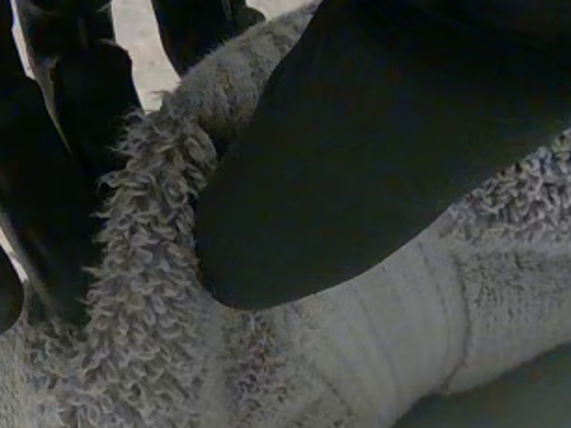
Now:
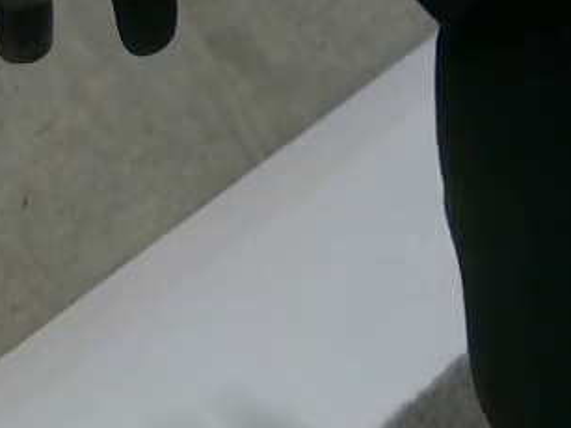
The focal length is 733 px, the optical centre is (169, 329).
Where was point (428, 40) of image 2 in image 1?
out of view
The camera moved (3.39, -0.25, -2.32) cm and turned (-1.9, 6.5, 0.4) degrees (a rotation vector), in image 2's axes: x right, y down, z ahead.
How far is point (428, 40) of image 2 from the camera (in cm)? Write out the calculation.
Same point in image 1: out of view, so can't triangulate
Depth: about 71.3 cm
